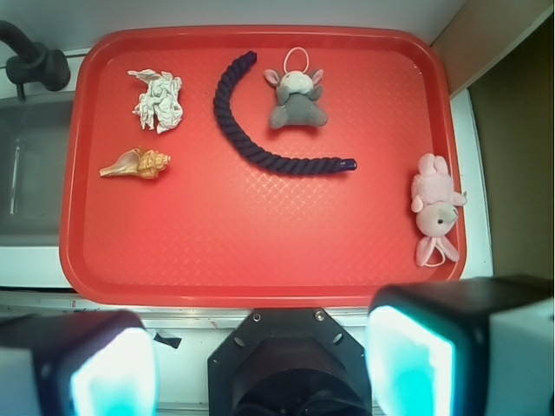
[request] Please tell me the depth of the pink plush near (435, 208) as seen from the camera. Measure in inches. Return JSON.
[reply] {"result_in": 11}
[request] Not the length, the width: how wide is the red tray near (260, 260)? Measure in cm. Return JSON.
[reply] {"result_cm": 42}
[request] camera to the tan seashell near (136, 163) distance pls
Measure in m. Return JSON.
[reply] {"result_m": 0.29}
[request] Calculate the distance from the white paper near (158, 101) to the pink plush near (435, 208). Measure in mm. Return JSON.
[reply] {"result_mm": 310}
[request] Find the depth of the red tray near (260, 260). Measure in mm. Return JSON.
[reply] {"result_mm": 298}
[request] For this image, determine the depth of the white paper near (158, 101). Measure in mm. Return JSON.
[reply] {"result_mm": 294}
